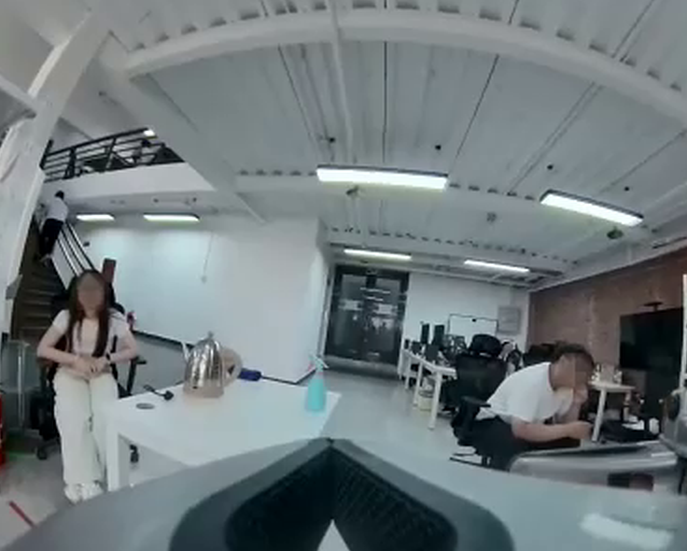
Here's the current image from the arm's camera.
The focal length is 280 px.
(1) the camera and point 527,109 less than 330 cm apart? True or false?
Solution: True.
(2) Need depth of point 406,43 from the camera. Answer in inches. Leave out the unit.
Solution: 60.9
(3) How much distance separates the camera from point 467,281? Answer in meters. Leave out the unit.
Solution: 5.006
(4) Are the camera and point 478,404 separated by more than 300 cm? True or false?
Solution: False.
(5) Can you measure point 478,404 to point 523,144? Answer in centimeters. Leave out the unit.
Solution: 221.8
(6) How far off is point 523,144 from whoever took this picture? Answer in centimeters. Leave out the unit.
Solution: 222.1
